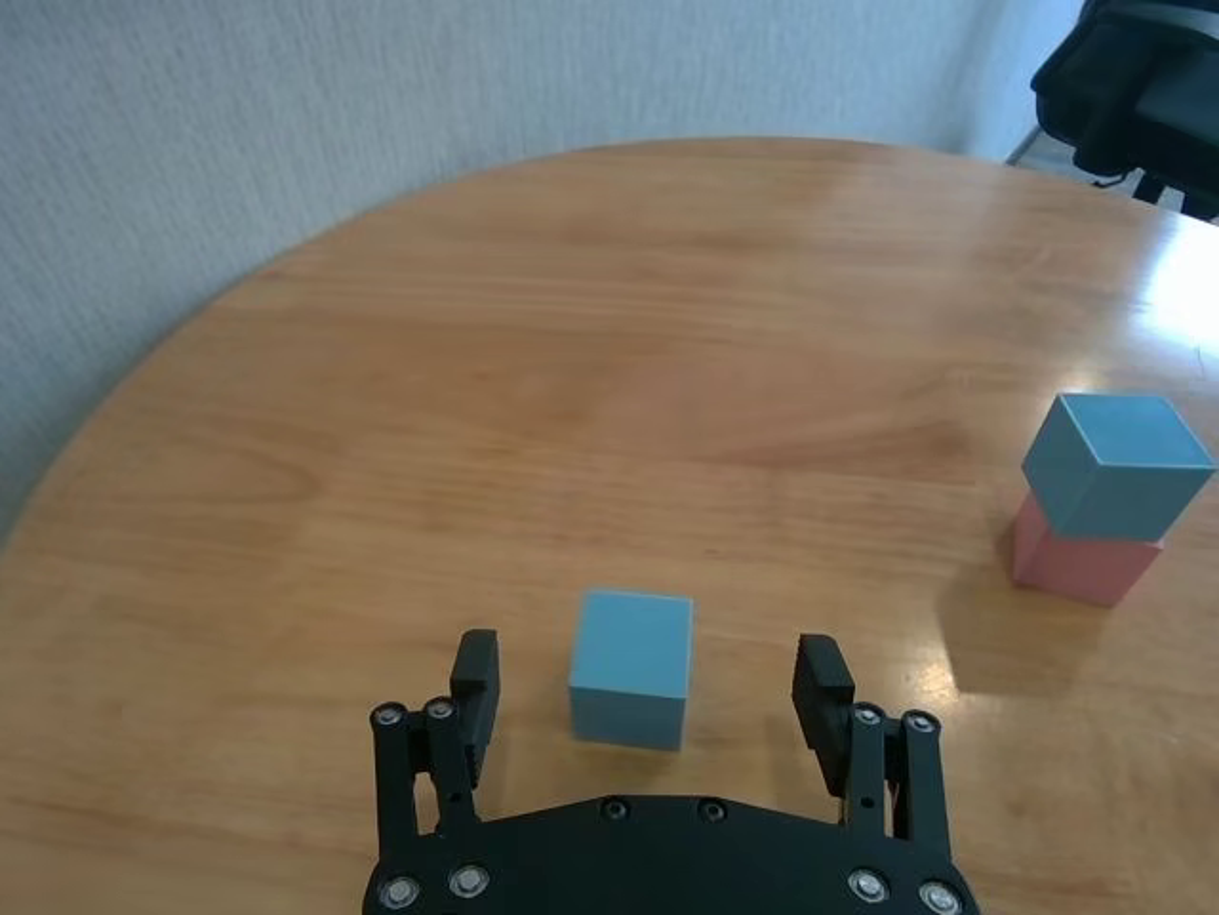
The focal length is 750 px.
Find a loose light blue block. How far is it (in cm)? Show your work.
Position in the image: (633, 668)
Edge pixels: (621, 743), (641, 594)
Size in the image = √((641 − 621)² + (743 − 594)²) = 150 px
True size ≈ 4.0 cm
Depth = focal length × true size / size in the image = 750 × 4.0 / 150 = 20.0 cm
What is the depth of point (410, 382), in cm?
32.1
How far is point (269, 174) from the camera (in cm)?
37.6
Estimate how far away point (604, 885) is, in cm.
10.0
